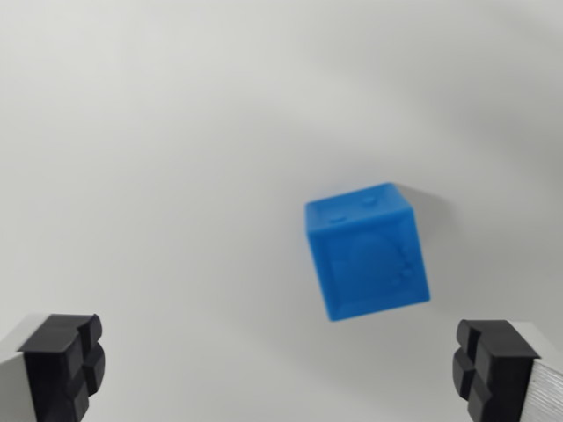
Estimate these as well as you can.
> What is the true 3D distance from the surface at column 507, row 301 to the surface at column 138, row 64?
26.5 cm
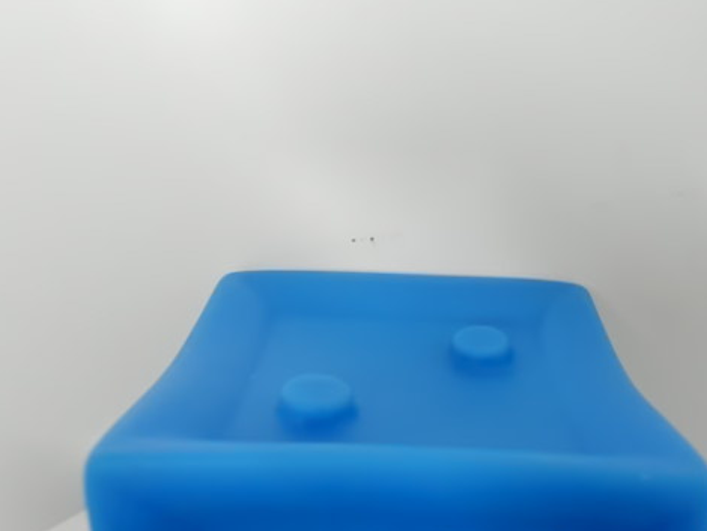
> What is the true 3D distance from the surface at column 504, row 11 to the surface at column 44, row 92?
6.2 cm
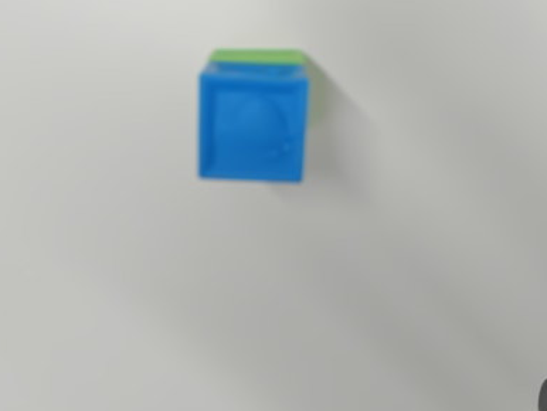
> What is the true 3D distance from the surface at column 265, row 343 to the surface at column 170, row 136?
16.0 cm
